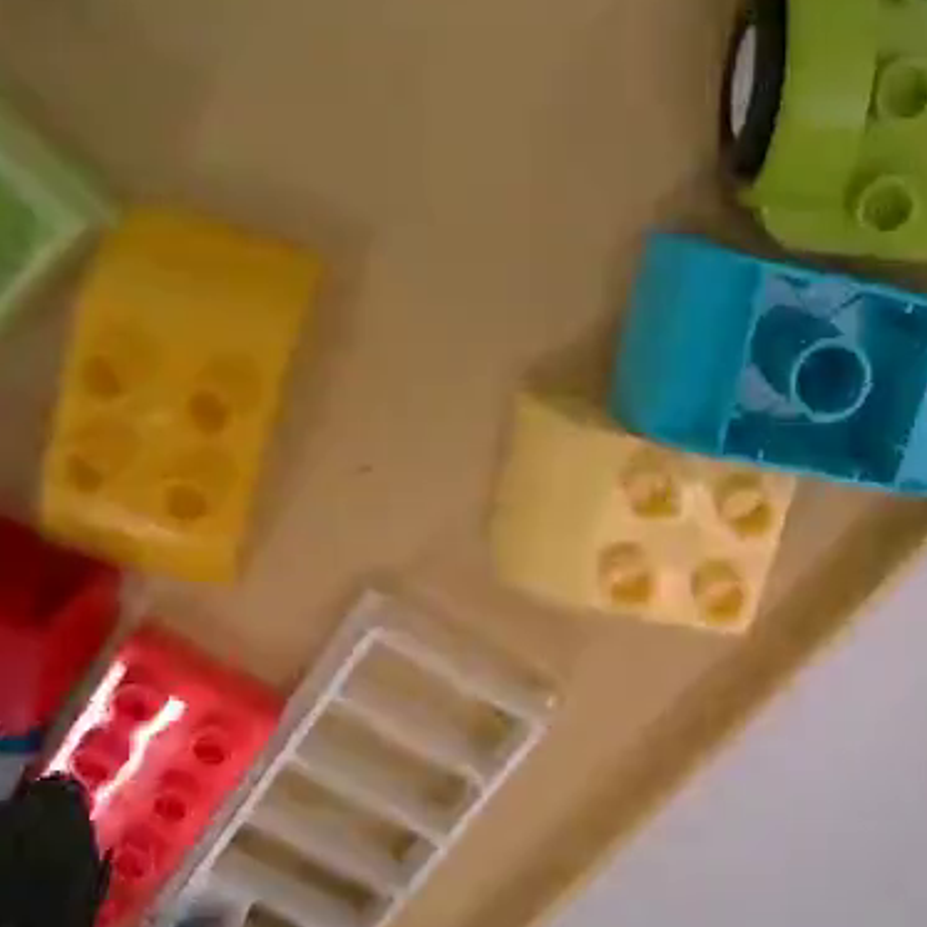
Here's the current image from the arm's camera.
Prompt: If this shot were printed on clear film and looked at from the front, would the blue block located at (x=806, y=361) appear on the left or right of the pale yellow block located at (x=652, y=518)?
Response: Right.

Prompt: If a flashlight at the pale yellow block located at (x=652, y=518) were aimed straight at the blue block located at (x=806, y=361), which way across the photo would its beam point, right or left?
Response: Right.

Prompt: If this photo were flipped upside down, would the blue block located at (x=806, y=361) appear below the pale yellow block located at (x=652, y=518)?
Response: Yes.

